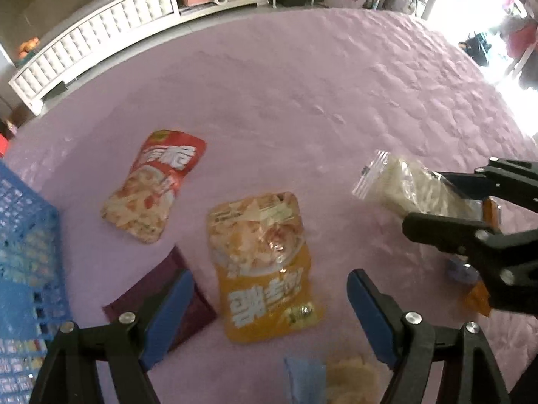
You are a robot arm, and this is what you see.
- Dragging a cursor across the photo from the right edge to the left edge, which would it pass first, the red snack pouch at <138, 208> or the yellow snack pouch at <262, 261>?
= the yellow snack pouch
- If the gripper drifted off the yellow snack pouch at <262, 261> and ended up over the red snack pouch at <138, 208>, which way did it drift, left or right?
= left
